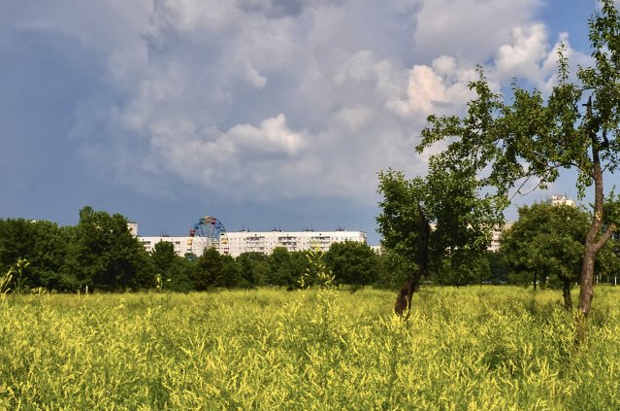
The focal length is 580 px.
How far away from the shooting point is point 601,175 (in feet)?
50.4

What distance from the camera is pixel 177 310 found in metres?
23.9

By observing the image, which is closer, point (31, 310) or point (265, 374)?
point (265, 374)

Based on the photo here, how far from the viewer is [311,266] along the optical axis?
51.6 ft

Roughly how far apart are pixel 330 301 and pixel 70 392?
610 cm

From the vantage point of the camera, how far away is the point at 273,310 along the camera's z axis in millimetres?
19656

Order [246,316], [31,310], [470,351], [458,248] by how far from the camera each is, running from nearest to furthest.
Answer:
[470,351] < [31,310] < [246,316] < [458,248]

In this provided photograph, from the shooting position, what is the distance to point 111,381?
9.46m

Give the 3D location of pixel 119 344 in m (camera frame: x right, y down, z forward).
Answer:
(-3.38, 2.54, 11.16)

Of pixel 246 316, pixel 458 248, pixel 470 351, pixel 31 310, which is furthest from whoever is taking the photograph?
pixel 458 248

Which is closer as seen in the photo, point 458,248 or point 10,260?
point 458,248

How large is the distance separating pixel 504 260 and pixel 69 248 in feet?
186

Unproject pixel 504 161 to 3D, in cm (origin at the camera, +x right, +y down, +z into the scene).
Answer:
(567, -127, 1618)

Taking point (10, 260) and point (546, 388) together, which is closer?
point (546, 388)

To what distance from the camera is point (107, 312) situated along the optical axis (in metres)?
21.4

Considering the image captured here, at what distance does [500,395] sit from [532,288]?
4905cm

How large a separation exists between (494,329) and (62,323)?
391 inches

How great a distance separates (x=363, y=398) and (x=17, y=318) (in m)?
8.42

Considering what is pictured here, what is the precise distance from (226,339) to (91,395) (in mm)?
4741

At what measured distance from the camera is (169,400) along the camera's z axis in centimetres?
897

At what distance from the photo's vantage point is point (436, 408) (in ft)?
21.8

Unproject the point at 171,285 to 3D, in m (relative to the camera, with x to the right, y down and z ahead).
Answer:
(-16.34, 9.71, 73.48)

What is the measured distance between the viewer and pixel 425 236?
74.3ft
